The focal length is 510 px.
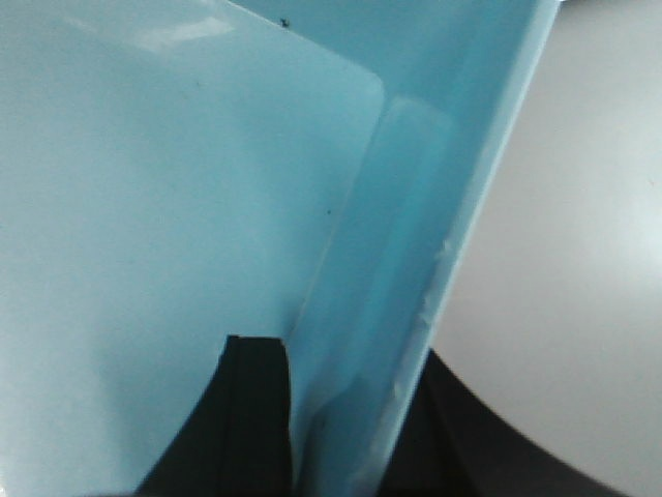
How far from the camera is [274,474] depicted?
2.74 inches

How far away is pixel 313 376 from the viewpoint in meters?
0.117

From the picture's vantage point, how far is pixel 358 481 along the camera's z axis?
7.2 cm

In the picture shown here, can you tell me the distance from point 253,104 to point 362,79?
0.119 feet

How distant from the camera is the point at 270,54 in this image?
0.160 m

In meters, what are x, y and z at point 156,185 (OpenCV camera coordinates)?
(-0.051, -0.014, 0.153)

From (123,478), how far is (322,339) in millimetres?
69

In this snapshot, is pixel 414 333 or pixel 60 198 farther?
pixel 60 198

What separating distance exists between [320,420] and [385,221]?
52 millimetres

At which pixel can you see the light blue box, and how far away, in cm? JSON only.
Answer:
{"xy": [156, 186], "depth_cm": 15.3}

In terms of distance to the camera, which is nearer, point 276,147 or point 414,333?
point 414,333

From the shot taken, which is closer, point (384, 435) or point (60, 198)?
point (384, 435)

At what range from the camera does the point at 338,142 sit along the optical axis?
6.51 inches

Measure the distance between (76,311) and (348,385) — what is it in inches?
3.61

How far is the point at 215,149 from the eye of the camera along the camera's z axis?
157mm

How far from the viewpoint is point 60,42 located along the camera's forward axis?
5.74 inches

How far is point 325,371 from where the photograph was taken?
0.112m

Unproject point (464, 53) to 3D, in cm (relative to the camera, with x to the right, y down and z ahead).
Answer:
(3.0, -3.9, 11.3)
